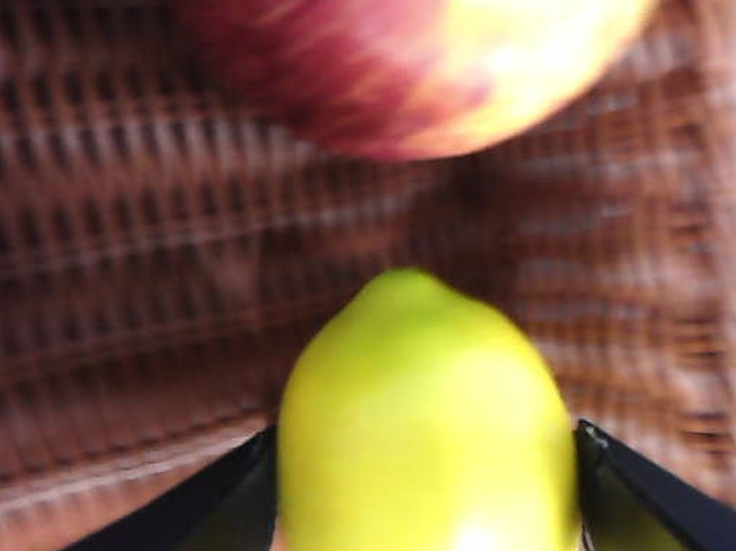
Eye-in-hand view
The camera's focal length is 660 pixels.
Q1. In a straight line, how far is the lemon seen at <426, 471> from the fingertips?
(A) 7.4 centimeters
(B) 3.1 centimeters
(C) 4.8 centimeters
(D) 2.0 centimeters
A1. B

